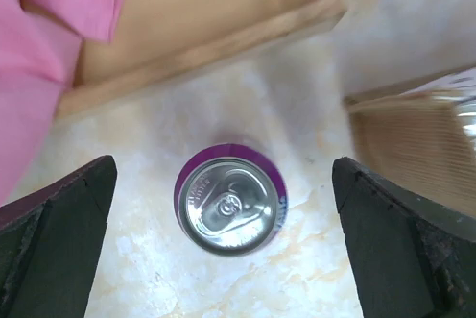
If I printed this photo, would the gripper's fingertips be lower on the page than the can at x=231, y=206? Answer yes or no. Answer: no
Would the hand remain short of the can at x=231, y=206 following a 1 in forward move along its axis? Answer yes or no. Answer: no
